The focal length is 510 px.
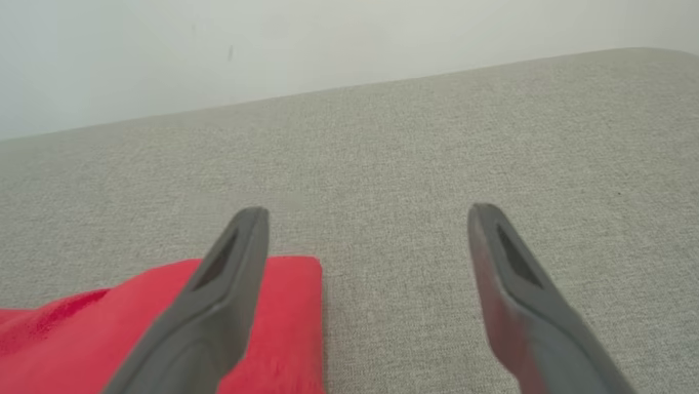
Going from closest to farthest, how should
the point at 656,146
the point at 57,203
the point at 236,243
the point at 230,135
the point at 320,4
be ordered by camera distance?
the point at 236,243, the point at 656,146, the point at 57,203, the point at 230,135, the point at 320,4

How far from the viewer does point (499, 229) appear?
10.0cm

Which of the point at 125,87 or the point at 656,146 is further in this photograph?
the point at 125,87

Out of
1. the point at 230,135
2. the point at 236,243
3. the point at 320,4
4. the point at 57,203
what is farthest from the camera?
the point at 320,4

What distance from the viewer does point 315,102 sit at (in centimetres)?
44.2

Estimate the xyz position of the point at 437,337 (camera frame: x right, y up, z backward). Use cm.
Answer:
(3.9, -6.1, -21.7)

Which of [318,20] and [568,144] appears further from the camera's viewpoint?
[318,20]

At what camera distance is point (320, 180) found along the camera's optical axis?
324 millimetres

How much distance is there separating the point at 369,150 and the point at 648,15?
45.2 cm

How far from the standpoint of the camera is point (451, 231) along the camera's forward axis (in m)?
0.266

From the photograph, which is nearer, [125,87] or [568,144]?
[568,144]

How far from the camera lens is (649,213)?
0.841 ft

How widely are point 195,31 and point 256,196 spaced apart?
0.350 m

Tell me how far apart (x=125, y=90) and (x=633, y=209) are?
1.899ft

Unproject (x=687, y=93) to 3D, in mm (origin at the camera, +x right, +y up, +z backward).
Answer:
(258, 79, -363)

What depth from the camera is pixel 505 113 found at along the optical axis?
364 millimetres

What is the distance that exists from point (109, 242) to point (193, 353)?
25.6 centimetres

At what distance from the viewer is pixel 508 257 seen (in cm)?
9.5

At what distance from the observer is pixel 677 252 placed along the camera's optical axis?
232 mm

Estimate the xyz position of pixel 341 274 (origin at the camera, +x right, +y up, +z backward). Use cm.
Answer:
(-0.3, -3.9, -25.4)

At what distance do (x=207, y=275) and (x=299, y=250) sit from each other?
0.593ft

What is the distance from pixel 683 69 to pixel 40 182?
1.719 feet

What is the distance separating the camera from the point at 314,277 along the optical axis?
23.2 centimetres
